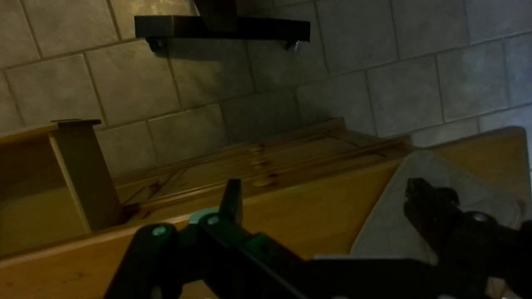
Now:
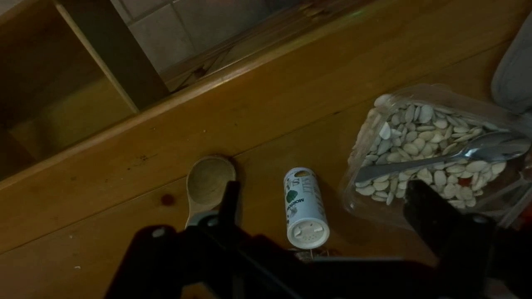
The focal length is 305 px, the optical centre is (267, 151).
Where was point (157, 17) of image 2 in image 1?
[130, 129]
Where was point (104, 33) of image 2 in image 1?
[80, 158]
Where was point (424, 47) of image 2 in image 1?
[307, 223]
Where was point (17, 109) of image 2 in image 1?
out of view
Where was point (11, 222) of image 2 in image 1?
out of view
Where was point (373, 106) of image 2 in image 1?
hidden
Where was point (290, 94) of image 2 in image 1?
hidden
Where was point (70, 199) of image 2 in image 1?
out of view
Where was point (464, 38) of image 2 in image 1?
[332, 222]
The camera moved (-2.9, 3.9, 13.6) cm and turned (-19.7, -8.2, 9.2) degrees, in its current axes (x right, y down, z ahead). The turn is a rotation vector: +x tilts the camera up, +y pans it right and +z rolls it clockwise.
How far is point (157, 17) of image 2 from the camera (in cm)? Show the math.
In image 1: (130, 129)
Lens distortion: small
Corrected for the turn = (130, 129) rotated by (19.7, 8.2, -9.2) degrees = (162, 41)
Disparity in y = 41 - 17 = 24 px
Pixels from centre = 41 - 151 = -110 px
Depth = (focal length * move down - pixels from centre * move ahead) / disparity = (305 * 3.9 - (-110) * 13.6) / 24 = (1189.5 - (-1496)) / 24 = 2685.5 / 24 = 111.9 cm
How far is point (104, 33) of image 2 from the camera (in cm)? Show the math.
In image 1: (80, 158)
Lens distortion: small
Corrected for the turn = (80, 158) rotated by (19.7, 8.2, -9.2) degrees = (126, 80)
Disparity in y = 80 - 33 = 47 px
Pixels from centre = 80 - 151 = -71 px
Depth = (focal length * move down - pixels from centre * move ahead) / disparity = (305 * 3.9 - (-71) * 13.6) / 47 = (1189.5 - (-965.6)) / 47 = 2155.1 / 47 = 45.9 cm
